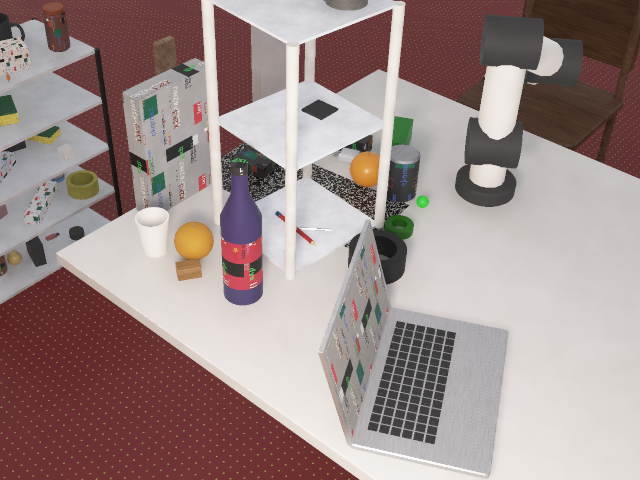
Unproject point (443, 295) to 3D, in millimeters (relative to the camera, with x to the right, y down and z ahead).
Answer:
(241, 108, 1718)

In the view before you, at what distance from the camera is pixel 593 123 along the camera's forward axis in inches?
111.98

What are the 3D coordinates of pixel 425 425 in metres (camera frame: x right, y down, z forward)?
(0.174, 0.306, 1.451)

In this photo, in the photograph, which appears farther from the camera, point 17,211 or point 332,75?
point 332,75

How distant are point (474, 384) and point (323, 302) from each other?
13.23 inches

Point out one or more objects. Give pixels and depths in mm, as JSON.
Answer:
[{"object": "can", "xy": [403, 173], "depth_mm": 1895}, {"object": "box", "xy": [169, 136], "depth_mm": 1804}]

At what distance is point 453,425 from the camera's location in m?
1.454

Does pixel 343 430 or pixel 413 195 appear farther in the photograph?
pixel 413 195

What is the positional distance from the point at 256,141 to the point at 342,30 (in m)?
2.830

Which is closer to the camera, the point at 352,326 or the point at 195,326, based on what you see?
the point at 352,326

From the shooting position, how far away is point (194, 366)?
2.591 m

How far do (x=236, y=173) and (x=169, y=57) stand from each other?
8.067 ft

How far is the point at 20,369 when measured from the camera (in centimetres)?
256.2

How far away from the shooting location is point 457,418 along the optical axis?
1.466 meters

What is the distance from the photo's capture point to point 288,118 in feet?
4.948

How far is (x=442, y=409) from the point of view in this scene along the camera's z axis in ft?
4.855

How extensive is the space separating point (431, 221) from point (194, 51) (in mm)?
2523

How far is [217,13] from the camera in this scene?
4455 millimetres
